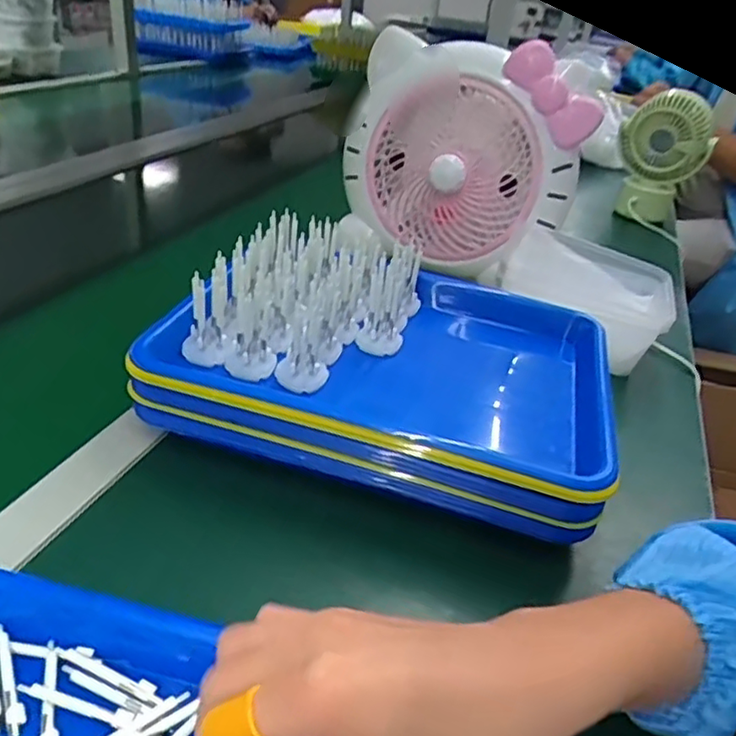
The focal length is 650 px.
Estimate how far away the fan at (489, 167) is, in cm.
67.4
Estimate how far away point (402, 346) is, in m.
0.46
